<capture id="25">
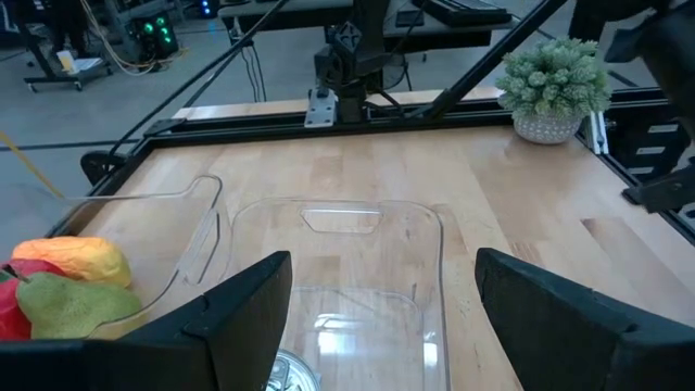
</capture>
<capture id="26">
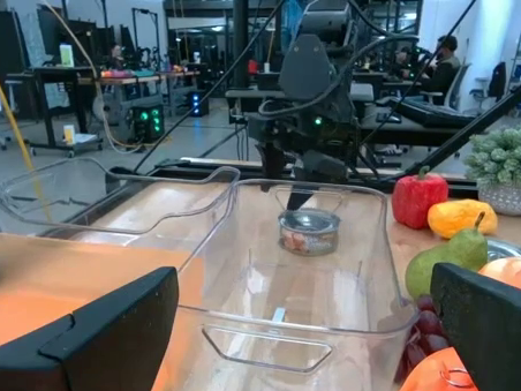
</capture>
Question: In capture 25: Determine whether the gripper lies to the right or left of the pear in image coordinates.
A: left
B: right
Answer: B: right

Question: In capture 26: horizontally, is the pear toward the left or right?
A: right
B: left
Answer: A: right

